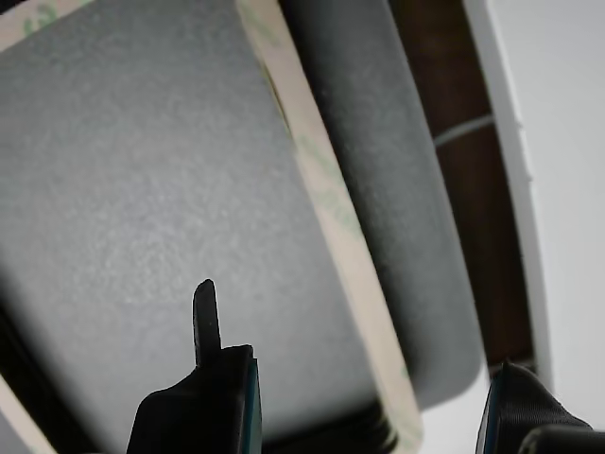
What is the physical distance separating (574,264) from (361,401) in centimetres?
13.0

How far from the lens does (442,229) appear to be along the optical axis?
10.13 inches

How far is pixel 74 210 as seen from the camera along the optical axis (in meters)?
0.23

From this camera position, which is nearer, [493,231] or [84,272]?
[84,272]

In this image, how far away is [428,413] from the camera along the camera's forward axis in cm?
30.1

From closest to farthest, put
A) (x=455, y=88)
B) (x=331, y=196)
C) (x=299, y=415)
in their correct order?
(x=331, y=196), (x=299, y=415), (x=455, y=88)

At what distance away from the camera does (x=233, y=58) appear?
8.55 inches

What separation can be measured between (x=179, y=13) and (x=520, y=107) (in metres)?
0.16

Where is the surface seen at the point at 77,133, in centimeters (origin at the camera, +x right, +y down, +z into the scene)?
(-8.5, -3.9, 21.9)

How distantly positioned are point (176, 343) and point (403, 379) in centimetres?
9.3

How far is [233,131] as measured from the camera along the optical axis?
0.751 feet

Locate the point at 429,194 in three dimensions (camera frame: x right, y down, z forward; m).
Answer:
(0.045, -0.018, 0.250)

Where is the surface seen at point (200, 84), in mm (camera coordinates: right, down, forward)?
(-39, -55, 219)

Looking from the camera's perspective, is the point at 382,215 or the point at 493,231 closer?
the point at 382,215

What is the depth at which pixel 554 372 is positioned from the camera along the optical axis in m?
0.34

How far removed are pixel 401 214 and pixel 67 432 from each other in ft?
0.58

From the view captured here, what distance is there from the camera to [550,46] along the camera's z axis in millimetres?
258

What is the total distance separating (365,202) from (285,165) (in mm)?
34

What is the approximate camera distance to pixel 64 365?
0.26 metres

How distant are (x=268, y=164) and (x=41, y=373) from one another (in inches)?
5.38

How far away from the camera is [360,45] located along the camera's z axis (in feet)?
0.73

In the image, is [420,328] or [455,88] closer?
[420,328]

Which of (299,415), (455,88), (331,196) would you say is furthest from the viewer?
(455,88)
